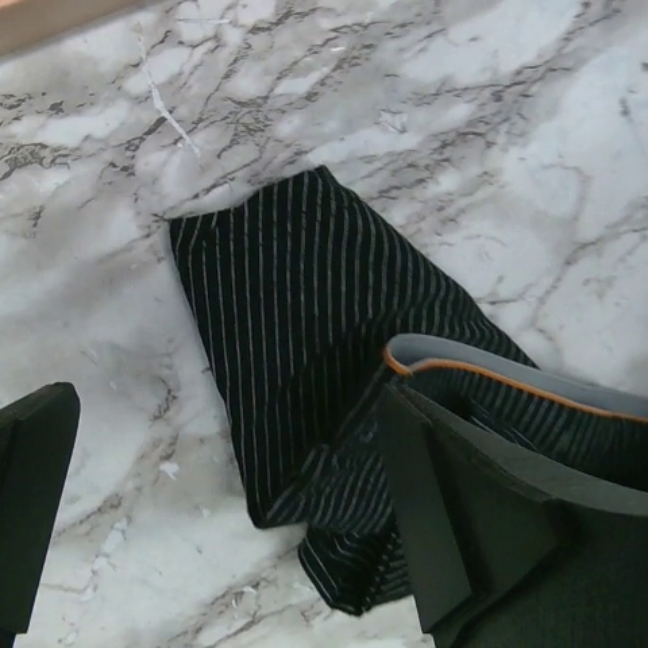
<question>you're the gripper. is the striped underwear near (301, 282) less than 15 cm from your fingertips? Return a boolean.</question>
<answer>true</answer>
